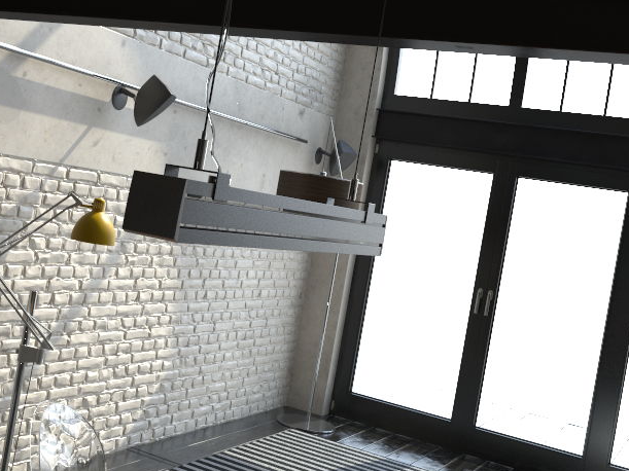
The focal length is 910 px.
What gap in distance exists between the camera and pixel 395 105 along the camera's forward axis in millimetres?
7747

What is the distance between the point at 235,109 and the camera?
629 centimetres

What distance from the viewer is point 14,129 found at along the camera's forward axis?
14.4ft

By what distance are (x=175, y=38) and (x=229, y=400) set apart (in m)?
2.87

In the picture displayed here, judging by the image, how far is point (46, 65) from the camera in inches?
178

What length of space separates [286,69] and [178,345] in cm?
225

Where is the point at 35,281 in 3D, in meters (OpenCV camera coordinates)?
(-1.48, 0.24, 4.74)

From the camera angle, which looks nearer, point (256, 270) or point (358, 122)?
point (256, 270)

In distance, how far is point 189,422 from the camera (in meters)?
6.47

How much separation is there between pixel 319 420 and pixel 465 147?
2508mm

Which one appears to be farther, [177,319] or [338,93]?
[338,93]

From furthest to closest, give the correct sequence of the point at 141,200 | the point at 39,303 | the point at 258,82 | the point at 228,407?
the point at 228,407 > the point at 258,82 > the point at 39,303 > the point at 141,200

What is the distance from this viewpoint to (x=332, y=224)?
227 centimetres

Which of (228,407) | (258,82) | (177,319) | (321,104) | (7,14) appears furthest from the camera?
(321,104)

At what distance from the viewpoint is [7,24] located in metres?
4.23

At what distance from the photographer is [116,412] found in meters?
5.63

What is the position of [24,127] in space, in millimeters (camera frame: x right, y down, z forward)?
(-1455, -544, 4452)

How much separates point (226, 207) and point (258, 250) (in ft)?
17.1

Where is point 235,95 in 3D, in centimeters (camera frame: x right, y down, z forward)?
(-55, -97, 626)

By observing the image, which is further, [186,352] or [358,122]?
[358,122]

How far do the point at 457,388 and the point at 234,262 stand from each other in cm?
215

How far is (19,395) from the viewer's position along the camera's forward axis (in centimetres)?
404

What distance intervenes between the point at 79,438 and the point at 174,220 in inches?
65.1
